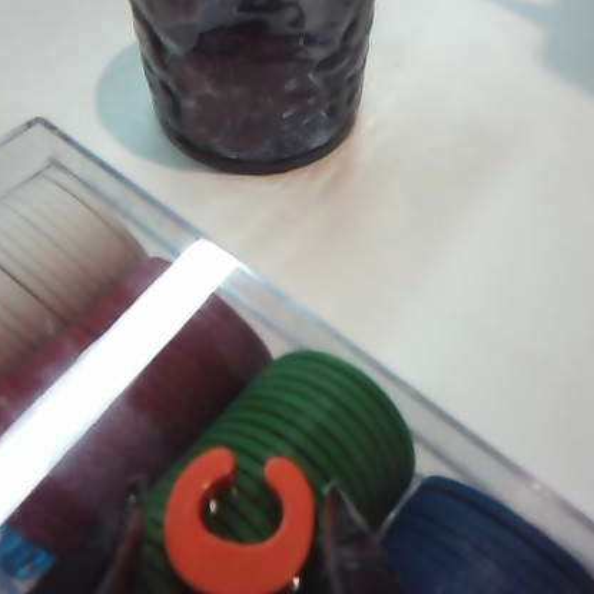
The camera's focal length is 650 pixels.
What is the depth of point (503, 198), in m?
0.207
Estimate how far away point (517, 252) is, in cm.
19.4
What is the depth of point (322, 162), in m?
0.214
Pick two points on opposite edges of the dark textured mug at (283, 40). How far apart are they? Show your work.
Actual span ≈ 6.8 cm
Edge pixels: (138, 40), (368, 40)
Apparent span = 368 - 138 = 230 px
